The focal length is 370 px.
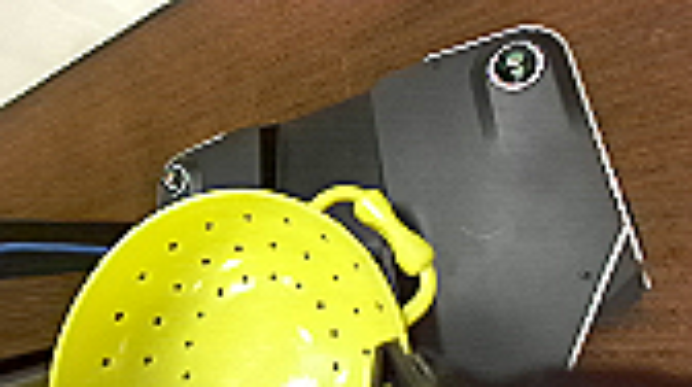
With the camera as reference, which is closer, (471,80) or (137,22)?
(471,80)

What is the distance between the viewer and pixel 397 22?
0.738 meters

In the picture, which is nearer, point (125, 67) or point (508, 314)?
point (508, 314)

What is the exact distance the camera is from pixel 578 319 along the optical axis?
33.9cm

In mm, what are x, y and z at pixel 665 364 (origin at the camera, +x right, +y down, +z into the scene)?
(387, 207, 448)

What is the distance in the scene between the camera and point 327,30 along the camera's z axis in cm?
80.1

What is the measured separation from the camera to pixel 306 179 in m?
0.573

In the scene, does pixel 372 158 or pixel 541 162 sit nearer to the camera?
pixel 541 162

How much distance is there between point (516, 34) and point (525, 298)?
0.286 m

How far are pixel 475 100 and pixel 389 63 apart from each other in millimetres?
333

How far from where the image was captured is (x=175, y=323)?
15.5 cm

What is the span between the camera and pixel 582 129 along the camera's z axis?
37.5 cm

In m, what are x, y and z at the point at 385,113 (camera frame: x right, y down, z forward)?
(0.052, -0.104, 0.480)

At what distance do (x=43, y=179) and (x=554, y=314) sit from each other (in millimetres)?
1388

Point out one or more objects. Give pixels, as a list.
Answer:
- yellow perforated bowl (228, 310)

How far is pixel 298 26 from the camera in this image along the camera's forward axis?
0.828 metres

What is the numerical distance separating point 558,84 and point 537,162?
0.087m

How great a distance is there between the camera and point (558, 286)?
0.354m
